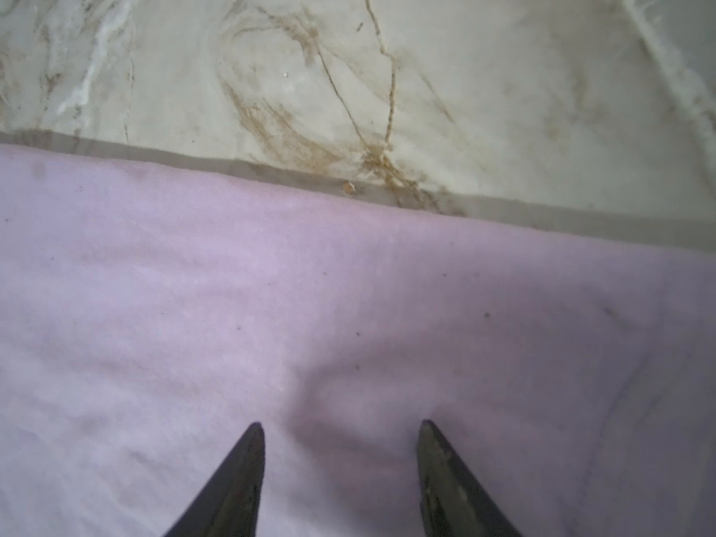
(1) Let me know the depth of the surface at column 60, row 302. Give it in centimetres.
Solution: 14.2
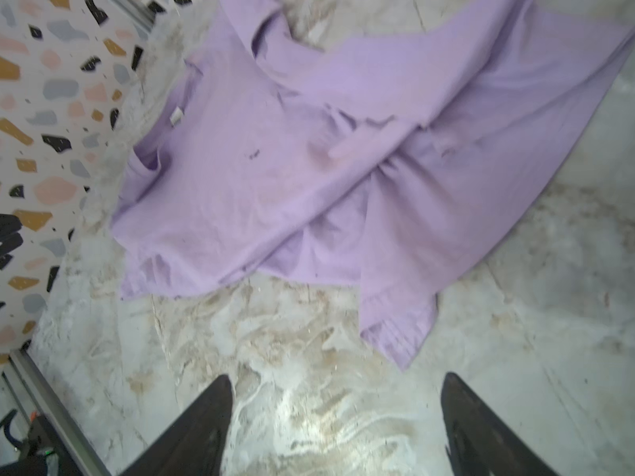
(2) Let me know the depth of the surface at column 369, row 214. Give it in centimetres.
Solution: 25.1
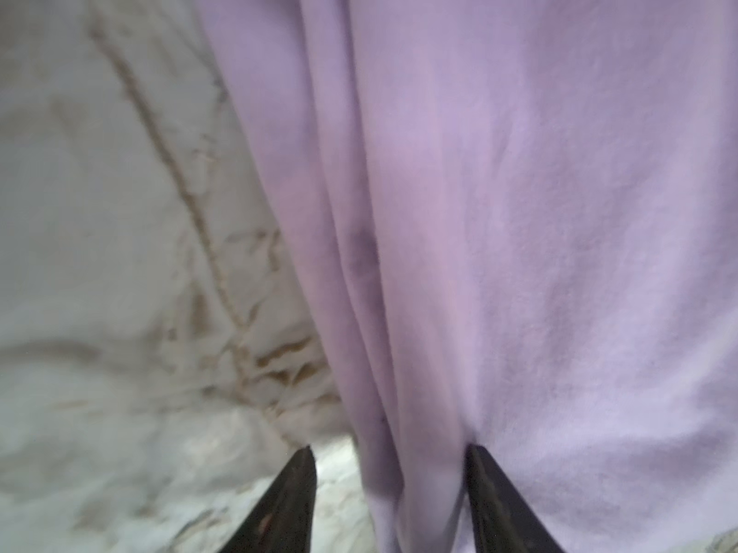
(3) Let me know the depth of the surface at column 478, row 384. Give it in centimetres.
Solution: 9.6
